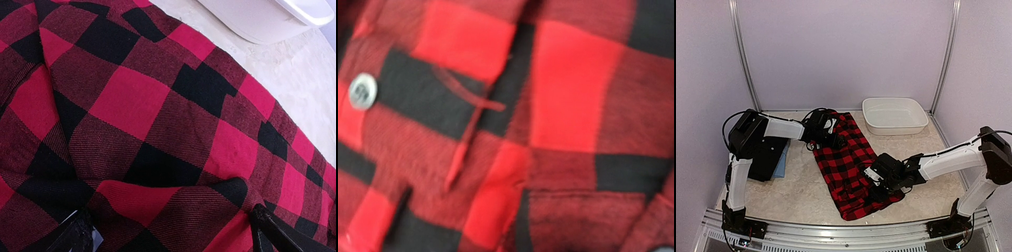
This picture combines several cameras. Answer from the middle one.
(1) From the camera, how far is the surface at (635, 163)?
[A] 48mm [B] 84mm
Solution: [B]
(2) distance from camera to the surface at (589, 85)?
[A] 86mm [B] 44mm [C] 170mm
Solution: [A]
(3) If I drew a straight line from the surface at (589, 85) to the surface at (508, 208), how long would it be?
[A] 86mm [B] 50mm [C] 147mm
Solution: [B]
(4) is the camera less than 39mm away from the surface at (422, 143)
[A] No [B] Yes
Solution: [A]
